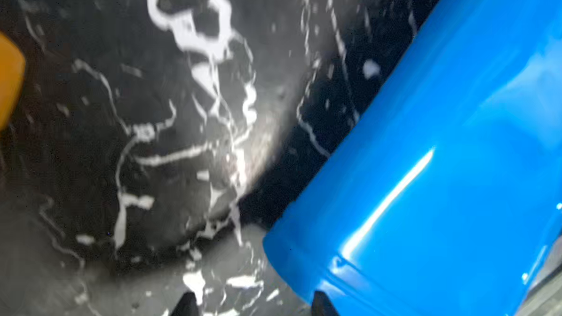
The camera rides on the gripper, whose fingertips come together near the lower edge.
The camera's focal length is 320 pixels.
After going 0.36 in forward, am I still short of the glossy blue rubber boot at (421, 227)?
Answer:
Yes.
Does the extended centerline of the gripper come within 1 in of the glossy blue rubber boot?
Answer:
No.
